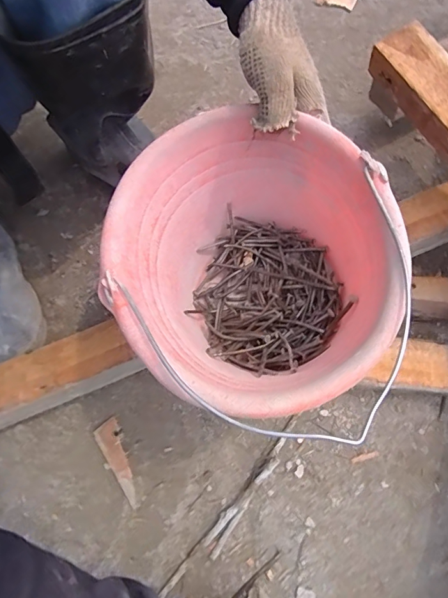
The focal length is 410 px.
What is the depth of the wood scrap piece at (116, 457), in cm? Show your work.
Edge pixels: (103, 422), (138, 505)
True size ~ 10.0 cm
Size in the image = sqrt((138 - 103)**2 + (505 - 422)**2) = 90 px
Distance = focal length * true size / size in the image = 410 * 10.0 / 90 = 45.6 cm
